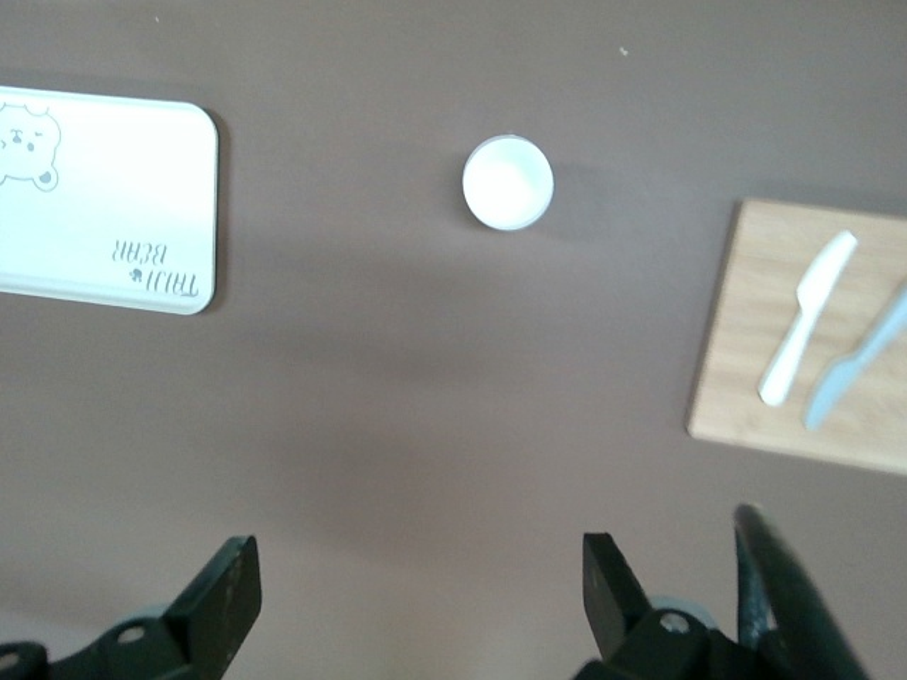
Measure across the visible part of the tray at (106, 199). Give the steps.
True size ≈ 22.4 cm
Edge pixels: (97, 304), (116, 98)
Size in the image = sqrt((116 - 97)^2 + (304 - 98)^2) = 207 px
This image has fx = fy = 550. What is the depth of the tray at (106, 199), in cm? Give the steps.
Distance from the camera = focal length * true size / size in the image = 550 * 22.4 / 207 = 59.5 cm
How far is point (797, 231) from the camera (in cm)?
51.3
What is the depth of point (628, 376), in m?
0.56
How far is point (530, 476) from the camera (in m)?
0.60
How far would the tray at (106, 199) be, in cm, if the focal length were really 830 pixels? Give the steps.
Distance from the camera = focal length * true size / size in the image = 830 * 22.4 / 207 = 89.8 cm
